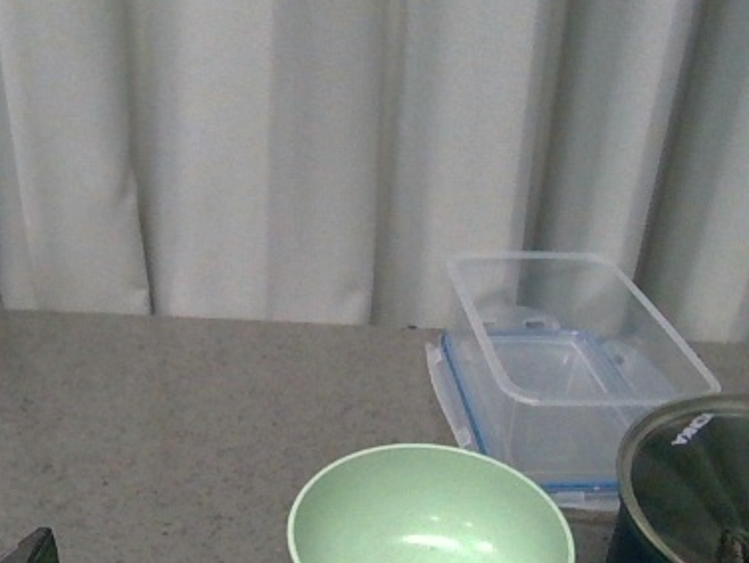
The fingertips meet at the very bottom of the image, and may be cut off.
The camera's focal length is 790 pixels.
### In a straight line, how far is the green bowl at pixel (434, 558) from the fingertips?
around 13.6 in

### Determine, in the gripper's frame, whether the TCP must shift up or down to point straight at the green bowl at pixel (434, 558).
down

